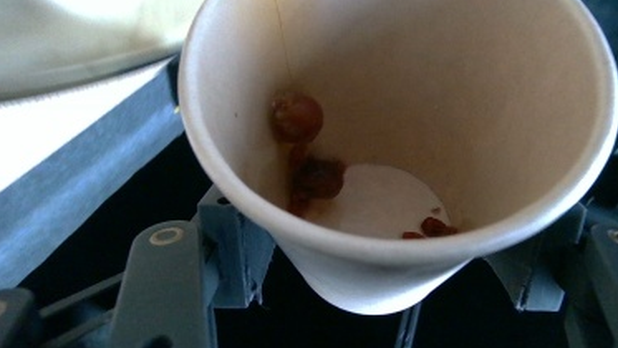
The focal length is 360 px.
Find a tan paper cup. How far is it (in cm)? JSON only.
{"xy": [446, 53], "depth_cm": 9.5}
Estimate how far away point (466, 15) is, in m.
0.09
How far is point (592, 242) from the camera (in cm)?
6.9
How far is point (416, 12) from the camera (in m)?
0.09
